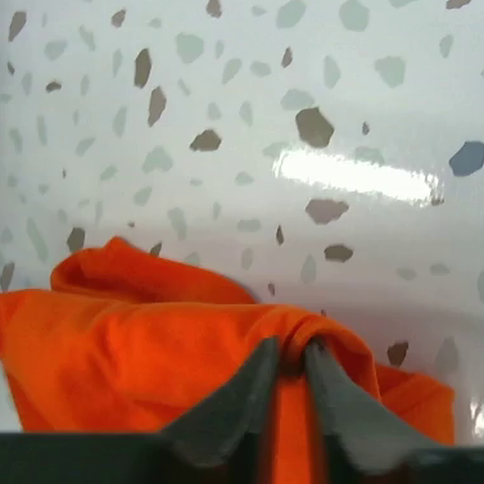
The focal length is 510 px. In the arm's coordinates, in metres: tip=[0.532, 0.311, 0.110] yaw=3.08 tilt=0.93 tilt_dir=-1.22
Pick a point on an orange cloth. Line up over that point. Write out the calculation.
Orange cloth: pixel (135, 335)
Going straight down, the gripper lands at: (383, 318)
Gap right in the image ≈ -0.073 m
Gap up in the image ≈ -0.003 m
Image right, in the arm's axes = (cos(yaw), sin(yaw)) = (cos(3.08), sin(3.08)) = (-0.998, 0.062)
Image up, in the arm's axes = (-sin(yaw), cos(yaw)) = (-0.062, -0.998)
Move = gap right × image right + gap up × image up = -0.073 × (-0.998, 0.062) + (-0.003) × (-0.062, -0.998) = (0.073, -0.002) m
Target = tip + move = (0.532, 0.311) + (0.073, -0.002) = (0.605, 0.309) m
Distance to move = √(0.073² + (-0.002)²) = 0.073 m
Lined up before the move (within 0.02 m)? 0.073 ≥ 0.02, so no
